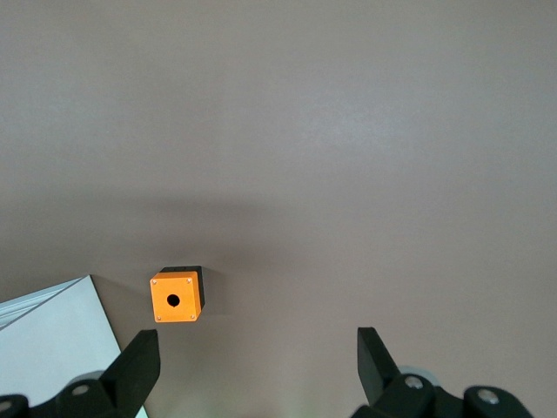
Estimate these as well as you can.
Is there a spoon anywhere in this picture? No, there is no spoon in view.
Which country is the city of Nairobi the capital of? Nairobi is the capital of Kenya.
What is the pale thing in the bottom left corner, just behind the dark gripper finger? It looks like a stack of white sheets or a booklet with a pointed corner.
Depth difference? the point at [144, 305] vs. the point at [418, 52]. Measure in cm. 8.3 cm
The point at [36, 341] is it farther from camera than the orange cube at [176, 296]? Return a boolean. false
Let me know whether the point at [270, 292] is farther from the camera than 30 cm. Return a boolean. true
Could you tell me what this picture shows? It shows a plain greyish-beige surface with a small orange and black block, some white sheets at the lower left, and two black gripper fingers at the bottom edge.
